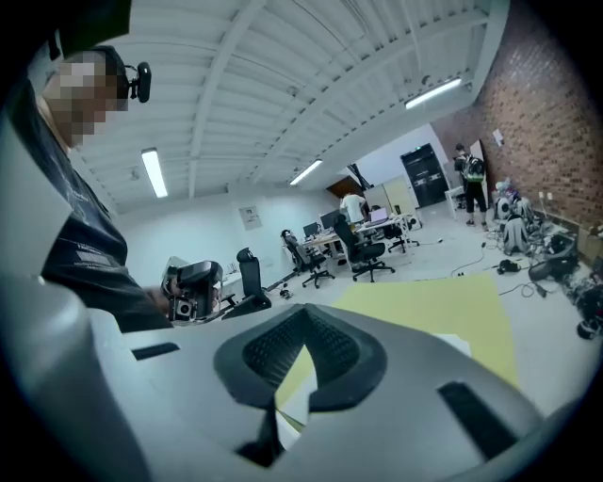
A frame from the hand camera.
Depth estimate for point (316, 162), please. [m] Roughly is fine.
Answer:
Roughly 2.73m from the viewpoint.
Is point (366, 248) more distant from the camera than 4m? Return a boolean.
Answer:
False
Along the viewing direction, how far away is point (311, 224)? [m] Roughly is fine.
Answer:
About 3.55m.
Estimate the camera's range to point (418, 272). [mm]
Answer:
Roughly 1415mm from the viewpoint.
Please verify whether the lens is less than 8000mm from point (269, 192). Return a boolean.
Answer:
True
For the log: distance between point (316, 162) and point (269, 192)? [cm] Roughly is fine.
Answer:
Approximately 145cm.
